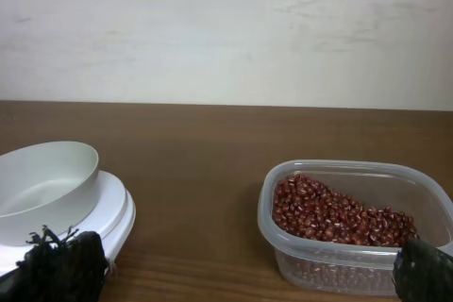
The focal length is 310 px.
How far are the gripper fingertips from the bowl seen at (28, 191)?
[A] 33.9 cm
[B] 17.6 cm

A

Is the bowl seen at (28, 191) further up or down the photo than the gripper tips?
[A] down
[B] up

B

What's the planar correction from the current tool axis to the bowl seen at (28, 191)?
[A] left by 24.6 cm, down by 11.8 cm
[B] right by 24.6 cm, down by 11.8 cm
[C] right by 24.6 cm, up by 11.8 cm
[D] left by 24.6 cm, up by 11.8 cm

A

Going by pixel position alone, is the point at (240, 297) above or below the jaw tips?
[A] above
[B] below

B

